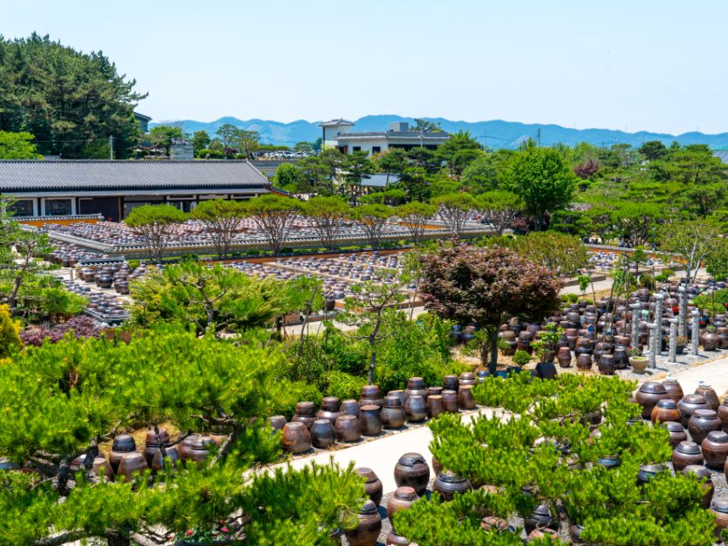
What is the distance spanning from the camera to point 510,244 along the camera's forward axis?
97.5 ft

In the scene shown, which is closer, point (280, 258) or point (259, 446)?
point (259, 446)

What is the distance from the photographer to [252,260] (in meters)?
41.0

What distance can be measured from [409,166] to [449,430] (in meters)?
61.5

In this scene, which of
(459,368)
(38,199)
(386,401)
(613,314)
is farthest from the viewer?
(38,199)

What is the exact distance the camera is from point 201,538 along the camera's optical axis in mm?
7989

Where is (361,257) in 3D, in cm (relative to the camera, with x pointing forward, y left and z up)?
(4266, 15, 90)

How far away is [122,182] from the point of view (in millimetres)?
54143

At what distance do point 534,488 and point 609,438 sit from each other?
4.22ft

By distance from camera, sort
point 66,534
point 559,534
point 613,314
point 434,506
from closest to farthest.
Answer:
point 66,534 < point 434,506 < point 559,534 < point 613,314

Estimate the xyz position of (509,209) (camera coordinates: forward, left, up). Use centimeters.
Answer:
(4995, -1006, 441)

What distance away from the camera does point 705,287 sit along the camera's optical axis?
30.1 m

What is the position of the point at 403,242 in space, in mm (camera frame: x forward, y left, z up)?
(47911, -2651, 2029)

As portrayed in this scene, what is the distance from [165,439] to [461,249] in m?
9.54

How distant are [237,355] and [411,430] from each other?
325 inches

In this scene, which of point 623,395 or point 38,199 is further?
point 38,199

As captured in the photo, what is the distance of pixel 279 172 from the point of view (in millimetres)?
72349

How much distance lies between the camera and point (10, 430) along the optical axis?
21.1 feet

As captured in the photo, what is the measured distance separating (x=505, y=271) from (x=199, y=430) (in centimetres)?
1128

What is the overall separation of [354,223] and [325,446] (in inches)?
1651

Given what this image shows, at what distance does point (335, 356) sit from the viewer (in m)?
18.0

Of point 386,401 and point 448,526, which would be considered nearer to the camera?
point 448,526

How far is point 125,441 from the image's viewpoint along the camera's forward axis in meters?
12.5
